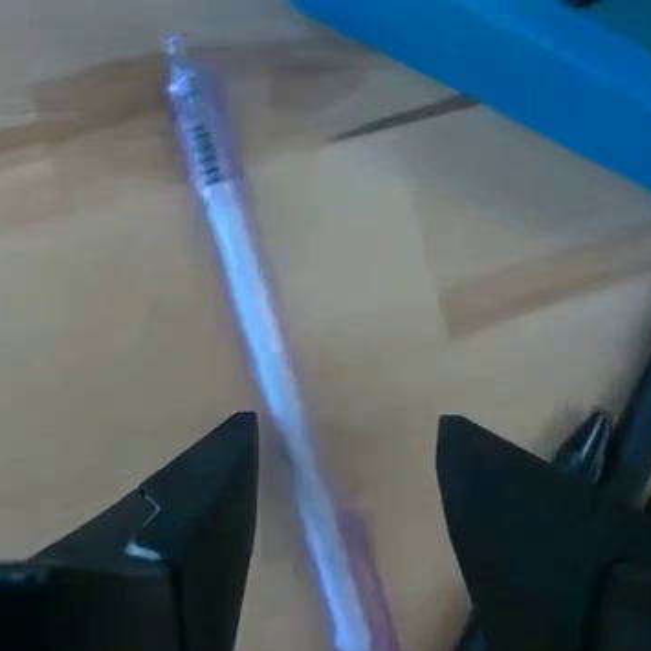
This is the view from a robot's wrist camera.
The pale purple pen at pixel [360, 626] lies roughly 43 millimetres from the fingertips.
